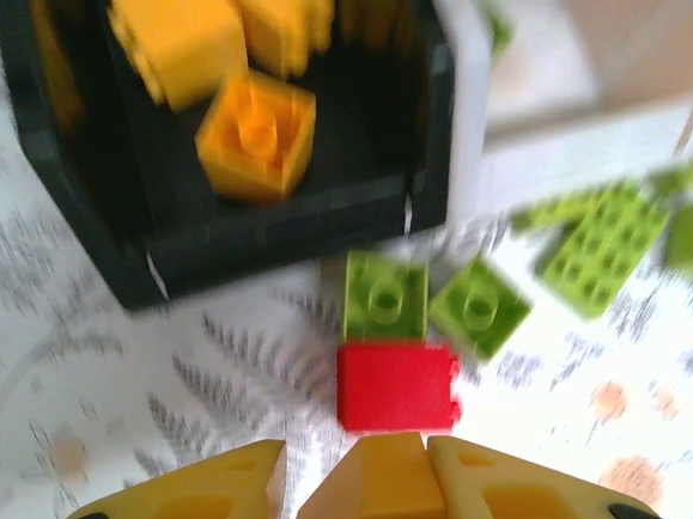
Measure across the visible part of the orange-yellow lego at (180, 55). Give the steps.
True size: about 4.6 cm
Endpoints: (127, 55), (245, 55)
Size in pixels = 245 - 127 = 118 px
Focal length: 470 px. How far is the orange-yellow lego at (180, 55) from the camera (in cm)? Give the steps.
Depth = focal length * true size / size in pixels = 470 * 4.6 / 118 = 18.3 cm
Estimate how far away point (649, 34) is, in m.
0.195
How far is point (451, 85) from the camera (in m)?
0.140
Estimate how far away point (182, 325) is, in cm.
18.9
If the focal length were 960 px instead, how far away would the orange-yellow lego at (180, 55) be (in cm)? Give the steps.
Depth = focal length * true size / size in pixels = 960 * 4.6 / 118 = 37.4 cm
